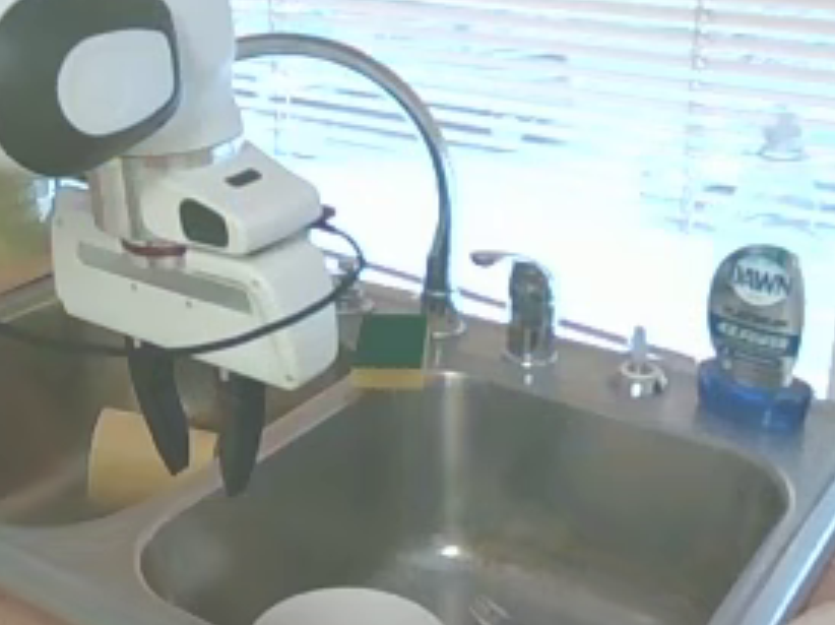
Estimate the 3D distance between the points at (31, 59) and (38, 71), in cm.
0.5
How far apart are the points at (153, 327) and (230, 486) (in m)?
0.106
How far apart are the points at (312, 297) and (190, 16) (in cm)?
15.3
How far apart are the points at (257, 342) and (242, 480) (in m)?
0.116
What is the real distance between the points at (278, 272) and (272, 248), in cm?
1.3
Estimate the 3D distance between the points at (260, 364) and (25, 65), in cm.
20.5
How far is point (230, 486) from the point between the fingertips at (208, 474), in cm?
3.4
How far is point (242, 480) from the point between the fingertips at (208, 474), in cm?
3.6
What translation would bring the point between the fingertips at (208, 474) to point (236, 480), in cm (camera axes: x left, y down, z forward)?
-2.1, 0.0, -3.2
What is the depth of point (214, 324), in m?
0.658
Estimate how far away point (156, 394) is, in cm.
73.2
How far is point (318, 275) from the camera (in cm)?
63.6
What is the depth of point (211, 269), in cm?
62.7
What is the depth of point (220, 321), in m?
0.654
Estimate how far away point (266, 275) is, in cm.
61.1
